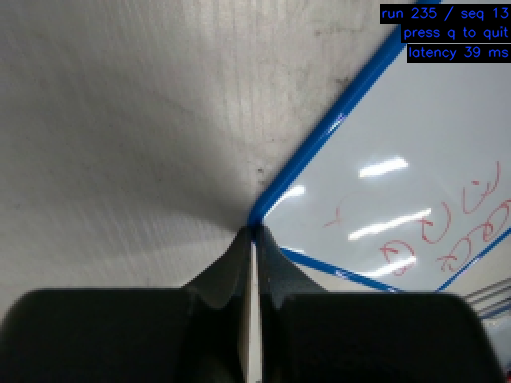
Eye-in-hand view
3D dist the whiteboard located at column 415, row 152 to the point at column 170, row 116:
11.6 cm
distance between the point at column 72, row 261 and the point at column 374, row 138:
14.1 cm
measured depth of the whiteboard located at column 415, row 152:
15.2 cm
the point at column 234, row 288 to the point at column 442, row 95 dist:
12.3 cm
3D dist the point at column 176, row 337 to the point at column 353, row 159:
12.9 cm
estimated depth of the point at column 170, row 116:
10.9 cm
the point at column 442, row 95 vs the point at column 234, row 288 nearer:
The point at column 234, row 288
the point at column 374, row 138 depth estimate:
14.0 cm
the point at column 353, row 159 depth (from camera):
14.4 cm
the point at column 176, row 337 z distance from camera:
3.2 cm
